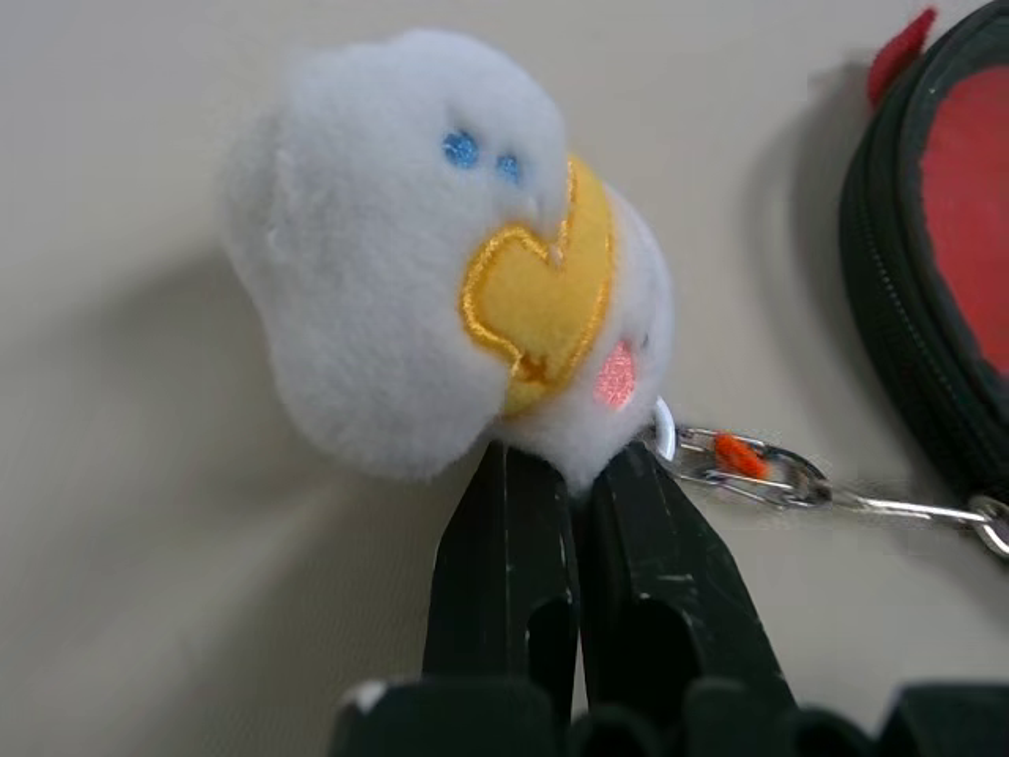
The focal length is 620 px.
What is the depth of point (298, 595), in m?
0.09
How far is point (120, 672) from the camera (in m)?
0.08
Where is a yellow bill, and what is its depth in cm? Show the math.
Position in the image: (544, 300)
Endpoints: (492, 236), (593, 338)
Size in the image = √((593 - 492)² + (338 - 236)²) = 144 px
Actual size ≈ 1.7 cm
Depth = focal length × actual size / size in the image = 620 × 1.7 / 144 = 7.3 cm
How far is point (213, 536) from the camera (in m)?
0.09
